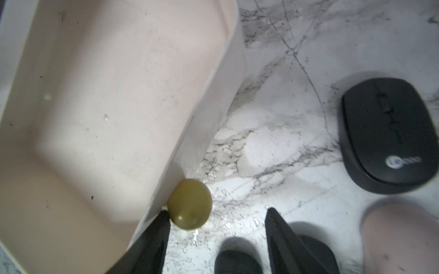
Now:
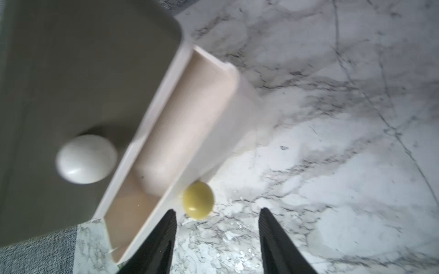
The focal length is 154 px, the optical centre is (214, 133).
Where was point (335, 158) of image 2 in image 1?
[252, 86]
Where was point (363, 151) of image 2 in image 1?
[273, 74]
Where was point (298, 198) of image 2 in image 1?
[226, 131]
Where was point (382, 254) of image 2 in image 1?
[290, 156]
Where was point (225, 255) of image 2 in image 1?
hidden
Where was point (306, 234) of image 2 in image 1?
[236, 161]
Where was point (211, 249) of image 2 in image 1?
hidden
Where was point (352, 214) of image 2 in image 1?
[268, 131]
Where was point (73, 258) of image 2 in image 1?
out of view
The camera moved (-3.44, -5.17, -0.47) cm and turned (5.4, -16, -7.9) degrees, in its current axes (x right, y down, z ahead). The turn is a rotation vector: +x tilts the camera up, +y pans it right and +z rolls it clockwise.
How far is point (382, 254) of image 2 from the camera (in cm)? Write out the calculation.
Same point in image 1: (290, 156)
Lens distortion: small, but non-square pixels can throw off triangulation
Estimated depth ~ 14.3 cm
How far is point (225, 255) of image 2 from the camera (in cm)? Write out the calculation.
Same point in image 1: hidden, so can't triangulate
Estimated depth ~ 22.6 cm
